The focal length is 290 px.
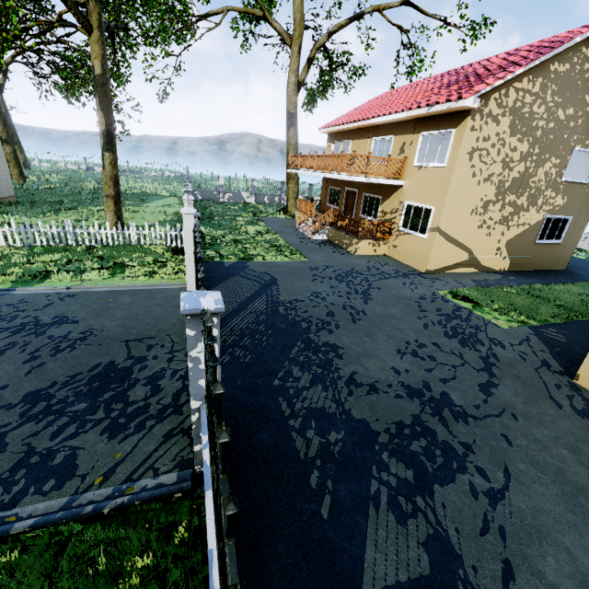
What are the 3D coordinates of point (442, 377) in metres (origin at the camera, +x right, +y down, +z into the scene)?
(3.23, 1.82, 6.43)

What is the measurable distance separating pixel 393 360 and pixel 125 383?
560 centimetres

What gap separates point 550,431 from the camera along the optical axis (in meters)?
5.27

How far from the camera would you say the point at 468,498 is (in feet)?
13.1

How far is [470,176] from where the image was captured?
12.2 meters

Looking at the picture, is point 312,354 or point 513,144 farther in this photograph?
point 513,144

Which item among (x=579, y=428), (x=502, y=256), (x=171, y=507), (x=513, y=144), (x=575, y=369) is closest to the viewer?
(x=171, y=507)

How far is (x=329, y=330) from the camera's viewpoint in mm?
7891

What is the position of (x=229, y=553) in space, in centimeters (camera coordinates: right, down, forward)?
(-24, 95, 108)

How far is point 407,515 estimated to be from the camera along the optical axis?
147 inches

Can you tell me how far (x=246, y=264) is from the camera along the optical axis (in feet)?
40.8

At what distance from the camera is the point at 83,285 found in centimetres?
894

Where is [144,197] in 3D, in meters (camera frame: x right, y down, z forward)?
(-13.35, -8.61, 26.12)

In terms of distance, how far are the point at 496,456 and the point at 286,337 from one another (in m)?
4.61

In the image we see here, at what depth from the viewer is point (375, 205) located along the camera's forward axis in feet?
55.6

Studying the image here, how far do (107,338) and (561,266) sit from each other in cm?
2185

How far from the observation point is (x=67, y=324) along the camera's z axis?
6.97 metres

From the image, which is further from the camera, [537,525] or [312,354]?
[312,354]

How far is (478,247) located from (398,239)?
3.63m

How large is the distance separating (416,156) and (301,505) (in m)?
14.6

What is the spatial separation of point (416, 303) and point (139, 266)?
9993mm

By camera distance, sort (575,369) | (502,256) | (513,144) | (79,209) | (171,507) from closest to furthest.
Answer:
1. (171,507)
2. (575,369)
3. (513,144)
4. (502,256)
5. (79,209)

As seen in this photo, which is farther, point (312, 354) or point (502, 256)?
point (502, 256)
